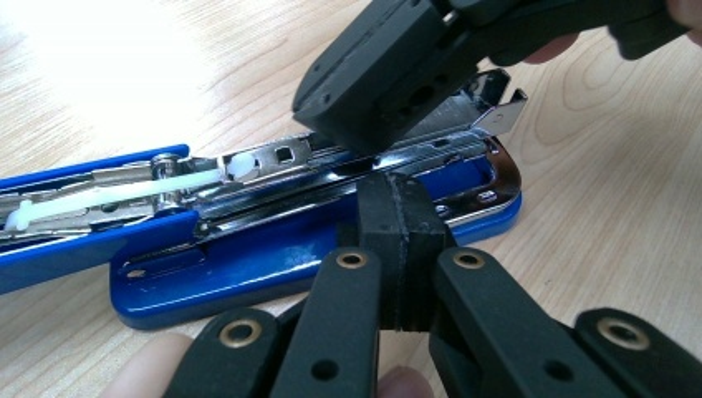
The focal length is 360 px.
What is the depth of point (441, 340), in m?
0.06
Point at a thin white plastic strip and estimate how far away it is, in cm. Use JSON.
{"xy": [103, 194], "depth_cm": 9.0}
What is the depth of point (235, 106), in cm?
15.6
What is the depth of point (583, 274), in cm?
11.9
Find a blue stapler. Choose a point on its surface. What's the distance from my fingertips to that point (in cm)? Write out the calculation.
Where the fingertips would meet: pixel (381, 223), depth ≈ 11.4 cm
Blue stapler: pixel (211, 229), depth ≈ 9.7 cm
Forward = object depth - fingertip depth = 9.7 - 11.4 = -1.7 cm
Right of the fingertips ≈ -4.8 cm
Down from the fingertips ≈ 0.1 cm
Distance = √(forward² + right² + down²) = √((-1.7)² + (-4.8)² + 0.1²) = 5.1 cm
